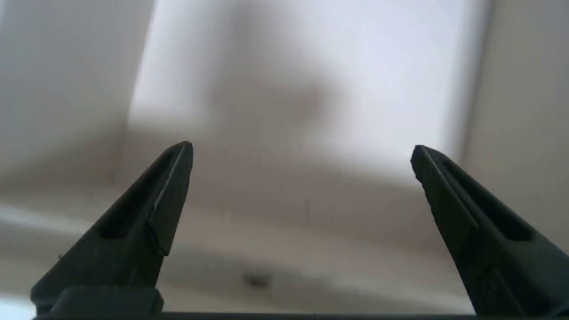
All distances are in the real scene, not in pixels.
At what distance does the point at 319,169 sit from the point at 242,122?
8.8 centimetres

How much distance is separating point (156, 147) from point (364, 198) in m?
0.204

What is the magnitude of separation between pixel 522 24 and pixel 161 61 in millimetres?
313

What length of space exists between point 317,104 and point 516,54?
0.547ft

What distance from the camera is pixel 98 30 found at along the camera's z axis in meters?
0.214

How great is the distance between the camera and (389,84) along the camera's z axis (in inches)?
11.64

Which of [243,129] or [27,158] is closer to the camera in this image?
[27,158]

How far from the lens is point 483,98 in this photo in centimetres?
26.4

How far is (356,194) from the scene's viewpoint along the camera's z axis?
0.282 metres

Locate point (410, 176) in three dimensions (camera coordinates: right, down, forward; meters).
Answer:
(0.124, 0.016, 0.286)

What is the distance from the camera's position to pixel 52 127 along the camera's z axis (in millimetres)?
194

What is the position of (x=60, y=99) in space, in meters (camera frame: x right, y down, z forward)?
(-0.152, -0.041, 0.196)

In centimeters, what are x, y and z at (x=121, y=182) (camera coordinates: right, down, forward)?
(-15.1, 2.1, 26.8)

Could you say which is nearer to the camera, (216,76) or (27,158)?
(27,158)

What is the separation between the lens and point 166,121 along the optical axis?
276 mm

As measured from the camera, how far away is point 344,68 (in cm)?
29.5

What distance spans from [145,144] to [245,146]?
94 millimetres

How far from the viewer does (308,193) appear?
0.279 meters

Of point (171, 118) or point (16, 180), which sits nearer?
point (16, 180)

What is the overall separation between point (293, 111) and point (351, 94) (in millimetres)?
61

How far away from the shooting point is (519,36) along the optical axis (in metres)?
0.233
